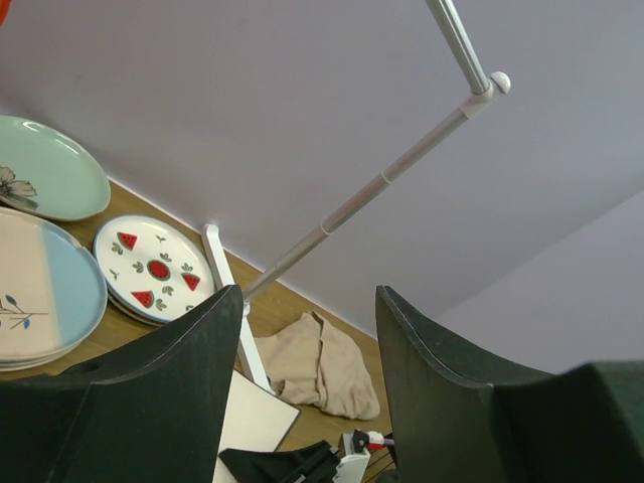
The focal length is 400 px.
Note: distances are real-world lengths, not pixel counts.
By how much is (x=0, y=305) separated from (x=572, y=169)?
0.996 meters

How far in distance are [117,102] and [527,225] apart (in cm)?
88.7

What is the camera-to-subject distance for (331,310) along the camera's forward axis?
1.025m

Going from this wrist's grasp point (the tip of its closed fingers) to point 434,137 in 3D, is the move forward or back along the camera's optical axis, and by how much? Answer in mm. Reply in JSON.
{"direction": "forward", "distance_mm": 374}

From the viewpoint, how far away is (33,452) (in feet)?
0.159

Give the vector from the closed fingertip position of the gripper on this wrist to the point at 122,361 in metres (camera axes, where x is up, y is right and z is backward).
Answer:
(-0.004, -0.034, 0.071)

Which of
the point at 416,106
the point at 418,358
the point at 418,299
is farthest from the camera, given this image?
the point at 418,299

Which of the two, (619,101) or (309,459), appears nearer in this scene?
(309,459)

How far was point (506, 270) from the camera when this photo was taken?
40.13 inches

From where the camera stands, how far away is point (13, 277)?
1.462ft

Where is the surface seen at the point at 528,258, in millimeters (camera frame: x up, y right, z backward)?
(-30, 522, -1001)

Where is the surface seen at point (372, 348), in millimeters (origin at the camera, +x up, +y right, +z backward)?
(-280, 132, -1076)

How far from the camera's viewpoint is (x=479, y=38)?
635 millimetres

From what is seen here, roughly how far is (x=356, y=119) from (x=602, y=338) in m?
0.685

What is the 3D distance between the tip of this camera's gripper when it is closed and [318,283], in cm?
81.2

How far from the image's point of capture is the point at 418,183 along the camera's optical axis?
2.651 ft

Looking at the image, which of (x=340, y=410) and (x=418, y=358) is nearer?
(x=418, y=358)

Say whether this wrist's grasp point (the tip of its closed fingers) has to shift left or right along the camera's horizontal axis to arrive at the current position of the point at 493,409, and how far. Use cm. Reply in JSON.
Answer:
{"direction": "right", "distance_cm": 2.7}

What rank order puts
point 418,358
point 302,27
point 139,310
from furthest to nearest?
point 302,27
point 139,310
point 418,358

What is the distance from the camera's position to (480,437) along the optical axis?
0.055 m

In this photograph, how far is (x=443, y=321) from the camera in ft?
3.594

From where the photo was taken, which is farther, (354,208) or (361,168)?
(361,168)

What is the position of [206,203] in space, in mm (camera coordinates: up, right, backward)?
(84, -232, -776)

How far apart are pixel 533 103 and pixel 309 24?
17.14 inches

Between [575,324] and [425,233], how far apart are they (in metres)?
0.385

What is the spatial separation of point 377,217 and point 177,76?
467 millimetres

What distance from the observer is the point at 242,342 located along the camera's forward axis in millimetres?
675
